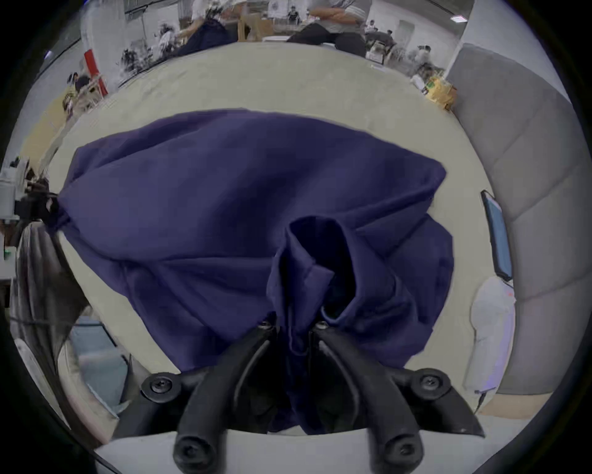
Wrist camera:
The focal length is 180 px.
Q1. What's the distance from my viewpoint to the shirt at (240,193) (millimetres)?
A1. 126 mm

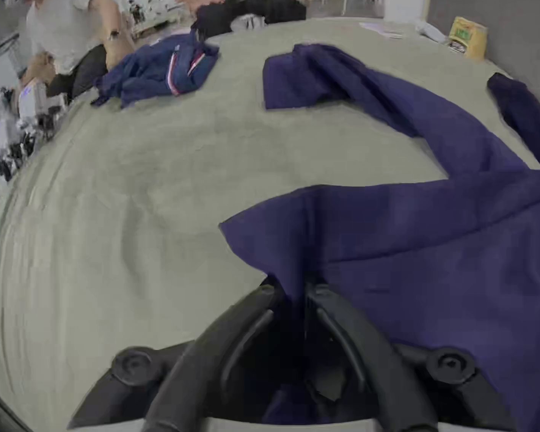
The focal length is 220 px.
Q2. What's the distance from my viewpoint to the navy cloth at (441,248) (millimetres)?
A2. 112 mm

